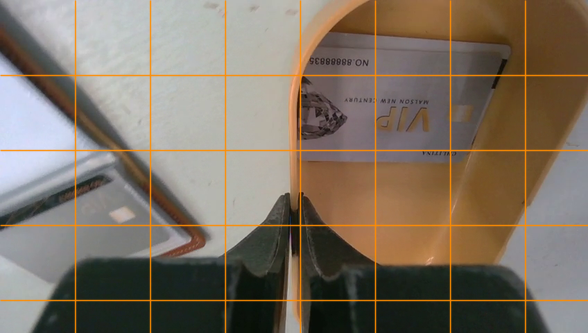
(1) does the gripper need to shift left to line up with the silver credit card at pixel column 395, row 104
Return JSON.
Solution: {"result": false}
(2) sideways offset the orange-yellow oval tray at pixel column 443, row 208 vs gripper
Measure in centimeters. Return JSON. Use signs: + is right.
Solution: {"right_cm": 9.2}
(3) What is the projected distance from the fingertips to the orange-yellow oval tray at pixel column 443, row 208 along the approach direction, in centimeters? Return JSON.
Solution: {"result_cm": 1.3}
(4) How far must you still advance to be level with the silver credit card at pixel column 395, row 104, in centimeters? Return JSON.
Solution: {"result_cm": 3.1}
